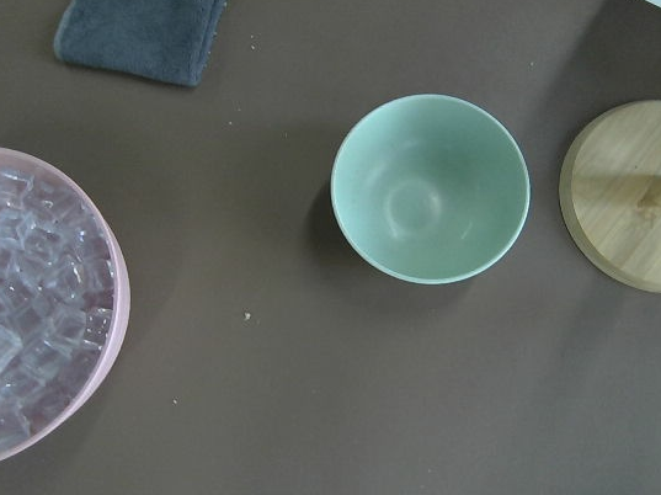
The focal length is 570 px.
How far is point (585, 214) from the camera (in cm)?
42.5
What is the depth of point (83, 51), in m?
0.462
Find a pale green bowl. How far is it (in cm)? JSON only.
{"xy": [431, 187], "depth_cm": 43.2}
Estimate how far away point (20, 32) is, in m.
0.482
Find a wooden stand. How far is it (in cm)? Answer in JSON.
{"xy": [638, 168], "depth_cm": 42.9}
